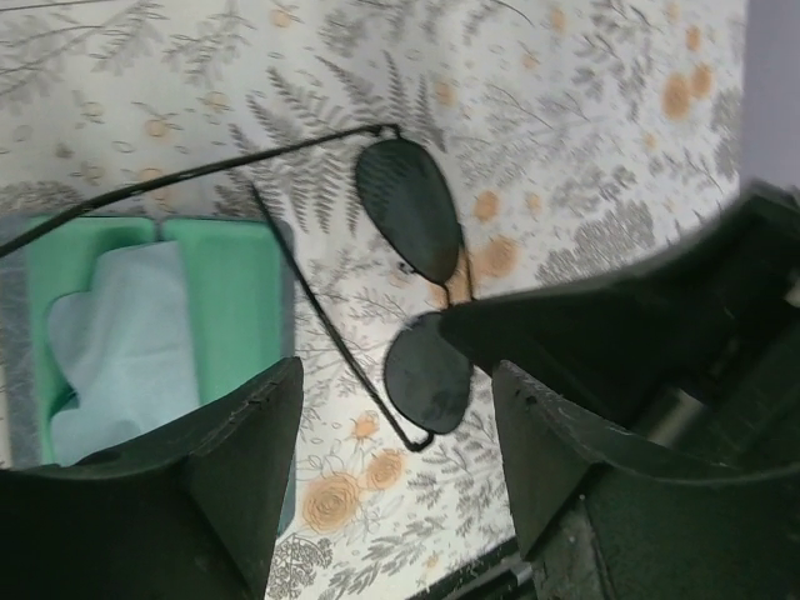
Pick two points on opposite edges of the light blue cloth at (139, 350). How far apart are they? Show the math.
True span: about 5.9 cm
Opposite edges: (55, 359), (192, 345)
Span in the image = sqrt((192 - 55)^2 + (359 - 345)^2) = 138 px
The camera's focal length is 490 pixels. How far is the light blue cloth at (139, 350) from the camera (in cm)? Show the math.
Depth = focal length * true span / span in the image = 490 * 5.9 / 138 = 20.9 cm
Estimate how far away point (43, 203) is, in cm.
21.8
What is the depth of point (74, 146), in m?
0.221
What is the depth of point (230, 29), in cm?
24.5
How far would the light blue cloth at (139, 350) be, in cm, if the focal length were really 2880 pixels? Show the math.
Depth = focal length * true span / span in the image = 2880 * 5.9 / 138 = 123.1 cm
